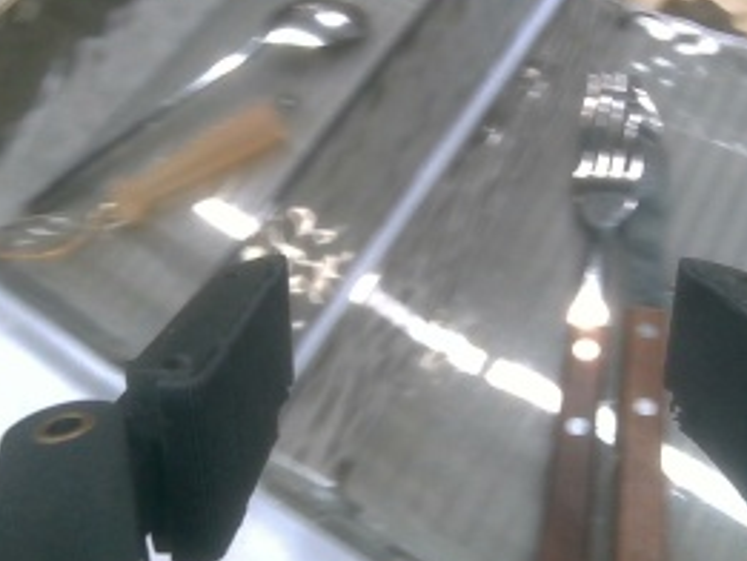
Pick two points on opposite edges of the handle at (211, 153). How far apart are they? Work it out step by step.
Physical size ≈ 8.5 cm
Opposite edges: (106, 211), (279, 116)
Size in the image = √((279 − 106)² + (211 − 116)²) = 197 px
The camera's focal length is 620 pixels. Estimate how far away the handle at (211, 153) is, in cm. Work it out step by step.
Depth = focal length × physical size ÷ size in the image = 620 × 8.5 ÷ 197 = 26.8 cm
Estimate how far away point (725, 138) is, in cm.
26.4
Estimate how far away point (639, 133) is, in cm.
26.9
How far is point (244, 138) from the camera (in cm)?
27.0
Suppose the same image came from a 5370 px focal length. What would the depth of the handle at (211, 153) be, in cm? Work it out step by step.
Depth = focal length × physical size ÷ size in the image = 5370 × 8.5 ÷ 197 = 231.7 cm
